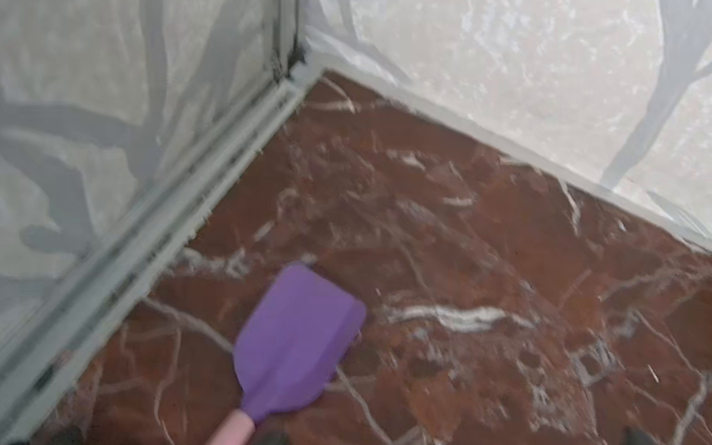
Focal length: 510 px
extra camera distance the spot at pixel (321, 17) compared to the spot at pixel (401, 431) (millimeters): 176
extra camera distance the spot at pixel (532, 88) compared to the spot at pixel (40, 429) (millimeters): 132
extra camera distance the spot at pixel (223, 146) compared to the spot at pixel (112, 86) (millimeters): 107
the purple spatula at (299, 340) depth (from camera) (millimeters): 385
